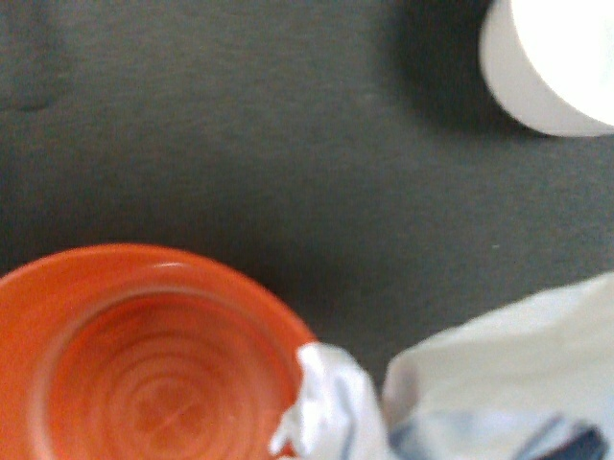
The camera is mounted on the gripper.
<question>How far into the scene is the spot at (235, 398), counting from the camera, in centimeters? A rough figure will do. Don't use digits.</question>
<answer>Twenty centimetres.</answer>
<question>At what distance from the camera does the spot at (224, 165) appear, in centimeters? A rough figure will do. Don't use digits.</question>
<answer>Twenty centimetres.</answer>
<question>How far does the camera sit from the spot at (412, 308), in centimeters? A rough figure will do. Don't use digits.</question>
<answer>Twenty centimetres.</answer>
